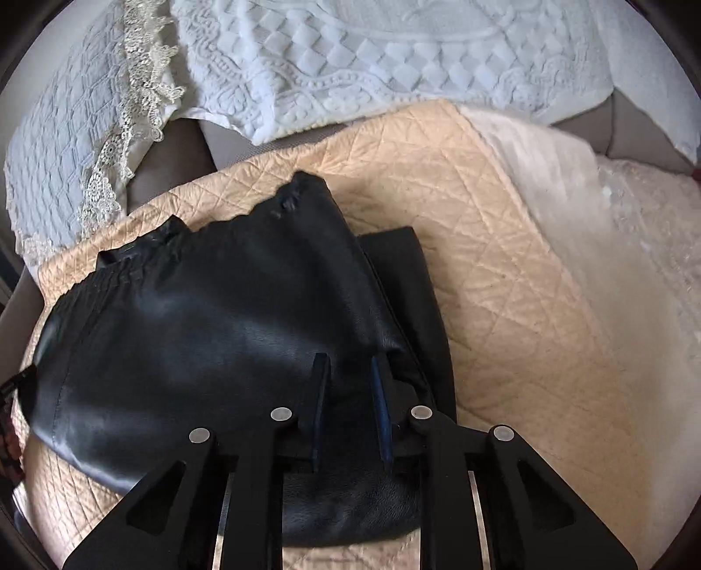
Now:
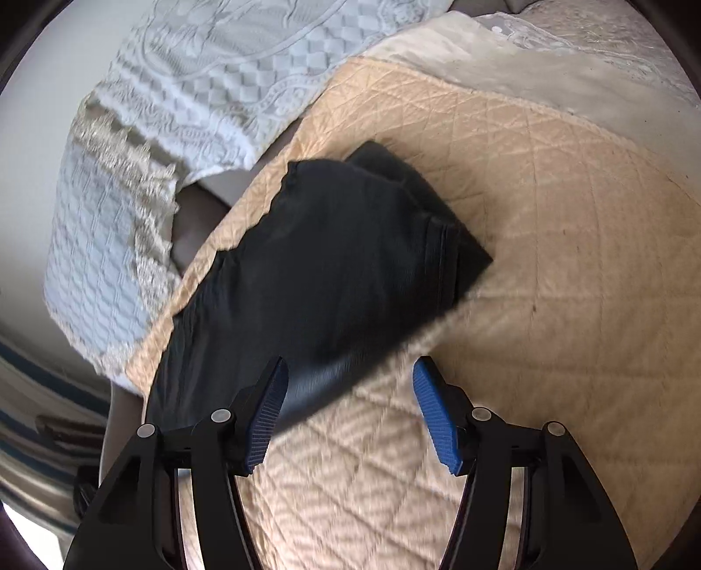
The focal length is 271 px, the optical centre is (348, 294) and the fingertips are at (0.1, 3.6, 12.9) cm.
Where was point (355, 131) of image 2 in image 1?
[397, 191]
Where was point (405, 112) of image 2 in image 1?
[466, 214]
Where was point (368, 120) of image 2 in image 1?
[418, 189]
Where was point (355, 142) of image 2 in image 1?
[389, 206]
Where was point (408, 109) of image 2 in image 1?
[470, 214]
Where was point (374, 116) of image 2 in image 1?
[428, 191]
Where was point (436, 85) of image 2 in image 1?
[516, 208]
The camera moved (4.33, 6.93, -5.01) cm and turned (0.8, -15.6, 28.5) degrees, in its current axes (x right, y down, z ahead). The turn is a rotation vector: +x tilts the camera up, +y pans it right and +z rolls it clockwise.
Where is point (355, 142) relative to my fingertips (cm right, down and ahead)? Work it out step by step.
In image 1: (389, 206)
Lens distortion: noticeable, but triangulation still works here
Without the rotation = (389, 206) rotated by (-0.8, 15.6, -28.5) degrees = (415, 177)
Disparity in x = 415 - 355 = 60 px
Pixels from centre = 415 - 348 = 67 px
Depth = (focal length * move right - pixels from centre * move ahead) / disparity = (271 * 4.33 - 67 * (-5.01)) / 60 = (1173.43 - (-335.67)) / 60 = 1509.1 / 60 = 25.2 cm
Right of the camera ≈ 0.7 cm
Down from the camera ≈ -15.9 cm
Offset = (right, down, depth) - fingertips = (0.7, -15.9, 25.2) - (0.1, 3.6, 12.9) = (0.6, -19.5, 12.3) cm
Between the fingers? no
